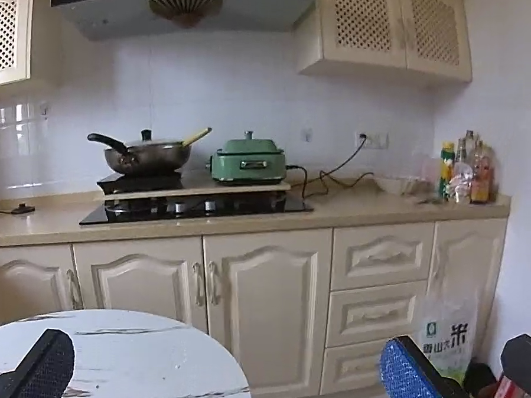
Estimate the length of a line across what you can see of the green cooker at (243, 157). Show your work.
Physical span ~ 26.9 cm
Endpoints: (211, 157), (284, 157)
Span in pixels = 284 - 211 = 73 px
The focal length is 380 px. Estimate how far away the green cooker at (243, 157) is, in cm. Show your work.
Depth = focal length * physical span / span in pixels = 380 * 26.9 / 73 = 140.0 cm
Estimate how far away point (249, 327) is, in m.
1.389
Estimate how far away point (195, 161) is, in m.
1.755
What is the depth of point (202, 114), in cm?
172.6
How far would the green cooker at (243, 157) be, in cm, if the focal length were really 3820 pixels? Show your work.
Depth = focal length * physical span / span in pixels = 3820 * 26.9 / 73 = 1407.6 cm
